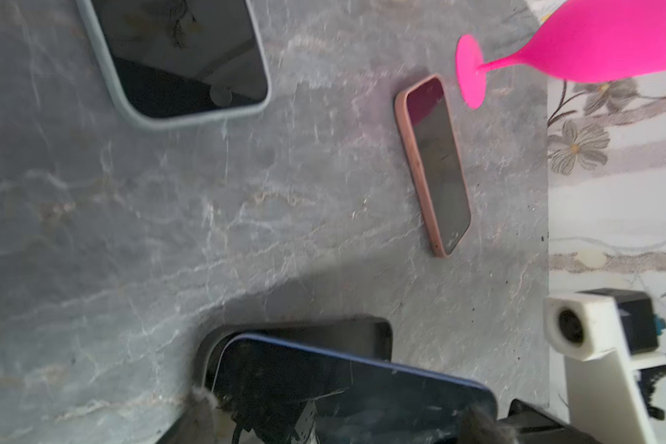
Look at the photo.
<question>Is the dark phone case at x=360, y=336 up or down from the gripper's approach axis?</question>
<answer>Down</answer>
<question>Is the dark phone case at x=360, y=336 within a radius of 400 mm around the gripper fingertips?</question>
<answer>Yes</answer>
